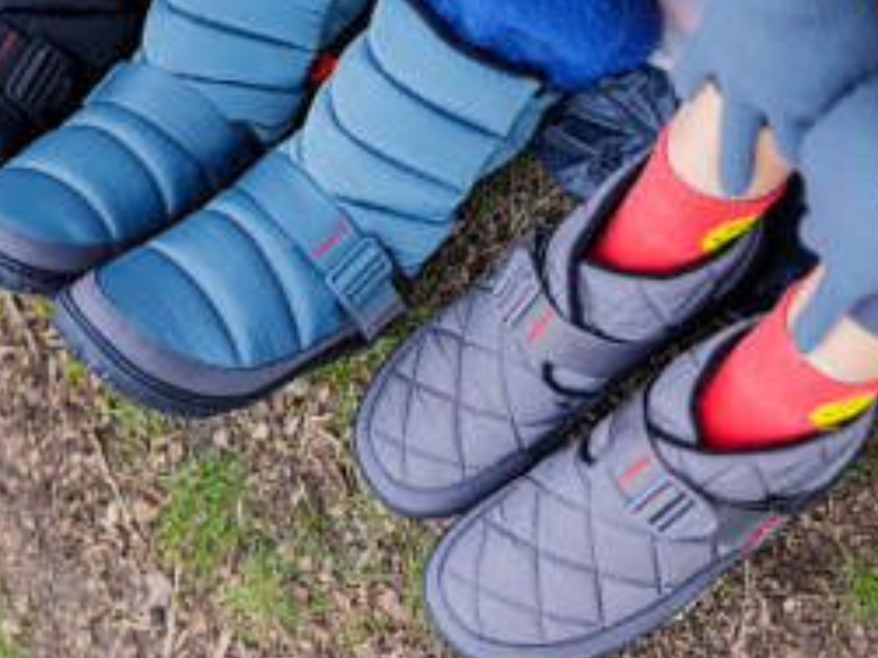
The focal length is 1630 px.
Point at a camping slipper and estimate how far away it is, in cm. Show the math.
Pixel: (306, 229)
Edge pixels: (120, 390), (498, 68)
Apparent span = √((498 - 120)² + (390 - 68)²) = 497 px
Real span ≈ 26.5 cm
Depth = focal length × real span / apparent span = 1630 × 26.5 / 497 = 86.9 cm
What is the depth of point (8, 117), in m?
0.94
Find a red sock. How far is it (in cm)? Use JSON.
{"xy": [778, 390], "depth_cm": 80.8}
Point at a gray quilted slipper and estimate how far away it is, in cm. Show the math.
Pixel: (620, 526)
Edge pixels: (439, 631), (872, 414)
Apparent span = √((872 - 439)² + (631 - 414)²) = 484 px
Real span ≈ 26.2 cm
Depth = focal length × real span / apparent span = 1630 × 26.2 / 484 = 88.2 cm
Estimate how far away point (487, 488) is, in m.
0.93
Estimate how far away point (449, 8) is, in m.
0.84
